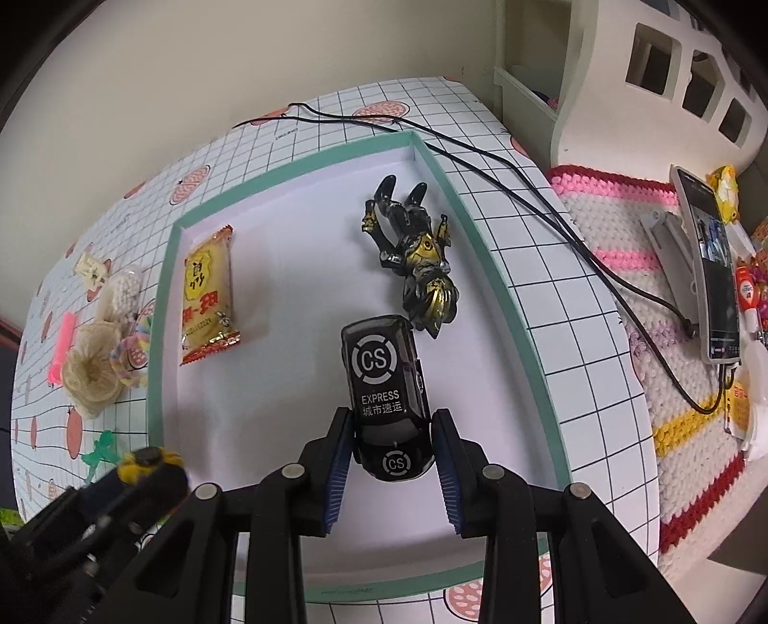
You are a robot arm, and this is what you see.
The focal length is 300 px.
Input: Picture this frame reflected across its vertical center line. On which side of the yellow snack packet seen at (209, 330), left or right, does the black toy car land?
Output: Left.
Input: If the black toy car's image x-coordinate (increasing rightward) were mistakenly reported using the yellow snack packet seen at (209, 330)'s, would the value be too large or too small?
Output: Too small.
Input: Measuring in pixels up from the bottom edge of the photo, is the black toy car at a greater height than the yellow snack packet seen at (209, 330)?
Output: No.
Input: With two side-by-side cameras at this spot, which would have the bigger pixel offset between views: the black toy car or the yellow snack packet seen at (209, 330)?
Output: The black toy car.
Input: Suppose someone insists the black toy car is not farther from the camera than the yellow snack packet seen at (209, 330). Are they wrong or right?
Output: Right.
